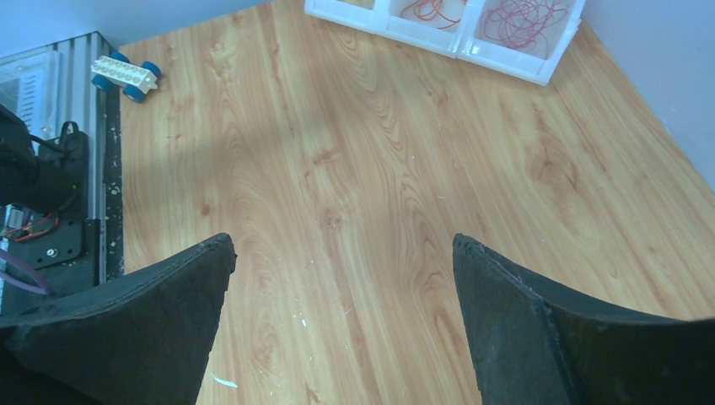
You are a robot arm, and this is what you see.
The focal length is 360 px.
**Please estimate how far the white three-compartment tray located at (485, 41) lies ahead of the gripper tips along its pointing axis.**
Around 37.8 cm forward.

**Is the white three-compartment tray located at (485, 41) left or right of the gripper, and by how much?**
About 17.6 cm to the right, I think.

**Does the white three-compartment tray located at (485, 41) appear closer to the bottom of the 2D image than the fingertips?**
No.

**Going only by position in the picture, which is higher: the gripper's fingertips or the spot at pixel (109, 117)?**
In the picture, the spot at pixel (109, 117) appears higher than the gripper's fingertips.

